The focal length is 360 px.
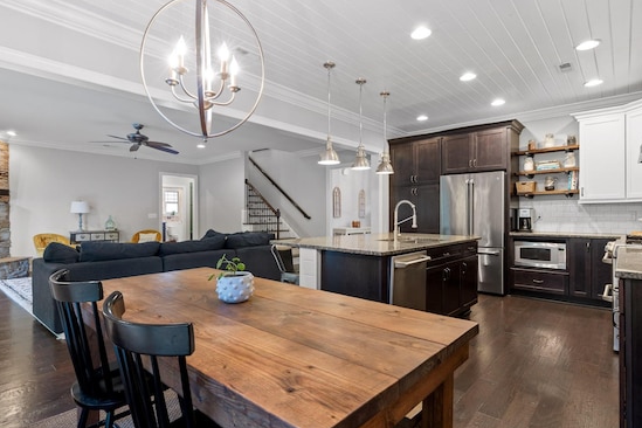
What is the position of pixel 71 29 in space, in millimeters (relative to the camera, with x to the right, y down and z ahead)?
(-1799, -1328, 2595)

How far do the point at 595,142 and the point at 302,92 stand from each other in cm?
368

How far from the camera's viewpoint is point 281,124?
422 cm

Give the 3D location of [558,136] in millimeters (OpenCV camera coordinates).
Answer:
(3367, -1100, 5124)

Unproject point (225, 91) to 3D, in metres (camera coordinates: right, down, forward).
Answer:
(-0.96, -1.22, 3.60)

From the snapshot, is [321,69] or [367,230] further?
[367,230]

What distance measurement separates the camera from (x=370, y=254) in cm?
292

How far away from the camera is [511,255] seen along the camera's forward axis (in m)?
4.96

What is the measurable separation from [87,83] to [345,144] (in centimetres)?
339

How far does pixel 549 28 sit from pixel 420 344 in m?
3.08

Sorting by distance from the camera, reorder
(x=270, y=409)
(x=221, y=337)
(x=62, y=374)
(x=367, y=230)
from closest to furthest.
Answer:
1. (x=270, y=409)
2. (x=221, y=337)
3. (x=62, y=374)
4. (x=367, y=230)

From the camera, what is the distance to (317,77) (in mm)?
3847

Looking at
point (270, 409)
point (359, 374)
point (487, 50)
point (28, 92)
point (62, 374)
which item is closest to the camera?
point (270, 409)

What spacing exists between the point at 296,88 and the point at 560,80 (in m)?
2.96

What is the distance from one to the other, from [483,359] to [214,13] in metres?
3.33

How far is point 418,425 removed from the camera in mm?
1201

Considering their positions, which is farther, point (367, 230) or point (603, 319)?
point (367, 230)

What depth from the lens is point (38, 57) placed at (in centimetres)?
242

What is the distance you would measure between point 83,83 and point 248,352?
268cm

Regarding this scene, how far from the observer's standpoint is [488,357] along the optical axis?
2885 mm

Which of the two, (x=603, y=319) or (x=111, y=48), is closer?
(x=111, y=48)

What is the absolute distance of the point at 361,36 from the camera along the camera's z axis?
9.88 ft

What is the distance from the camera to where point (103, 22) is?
2663 millimetres
